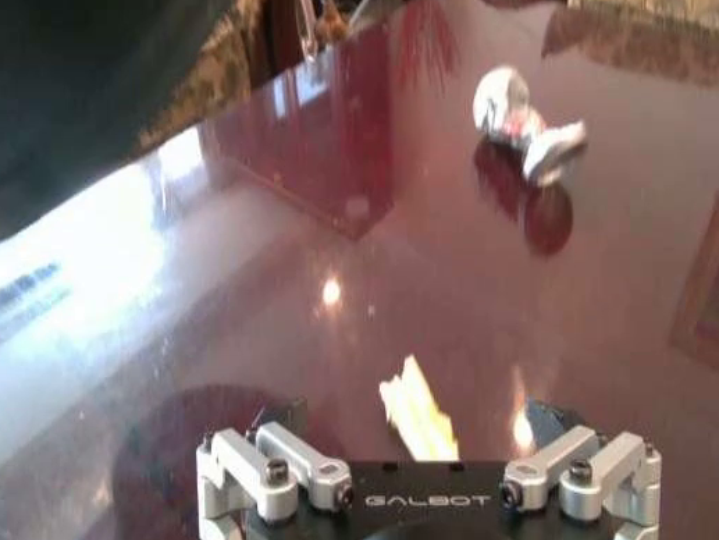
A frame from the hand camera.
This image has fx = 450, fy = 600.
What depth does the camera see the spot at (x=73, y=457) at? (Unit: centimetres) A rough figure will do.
I'd estimate 28 cm.
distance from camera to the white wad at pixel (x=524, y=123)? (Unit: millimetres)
That's 407 mm.
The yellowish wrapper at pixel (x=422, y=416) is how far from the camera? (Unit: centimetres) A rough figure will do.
About 25 cm from the camera.
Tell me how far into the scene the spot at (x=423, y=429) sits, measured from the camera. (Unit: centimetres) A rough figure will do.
Estimated at 25 cm.
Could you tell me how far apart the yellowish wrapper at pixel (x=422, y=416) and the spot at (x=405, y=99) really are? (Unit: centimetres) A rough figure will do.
About 33 cm.
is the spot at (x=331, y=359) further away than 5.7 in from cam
Yes.
